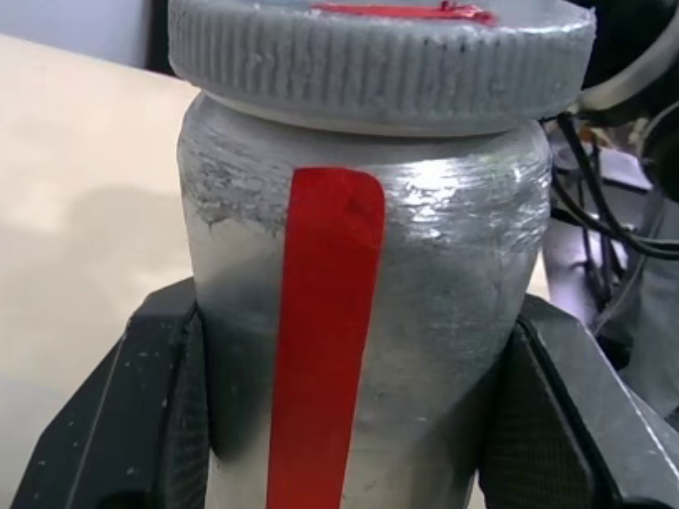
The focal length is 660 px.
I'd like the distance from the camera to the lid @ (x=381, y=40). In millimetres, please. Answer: 59 mm
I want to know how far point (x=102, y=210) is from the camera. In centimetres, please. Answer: 41.9 cm
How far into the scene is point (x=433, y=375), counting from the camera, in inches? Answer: 2.8 in
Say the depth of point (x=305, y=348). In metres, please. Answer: 0.069 m
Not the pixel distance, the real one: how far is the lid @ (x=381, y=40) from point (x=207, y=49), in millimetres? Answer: 18 mm
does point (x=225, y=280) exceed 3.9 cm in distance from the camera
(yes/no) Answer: yes
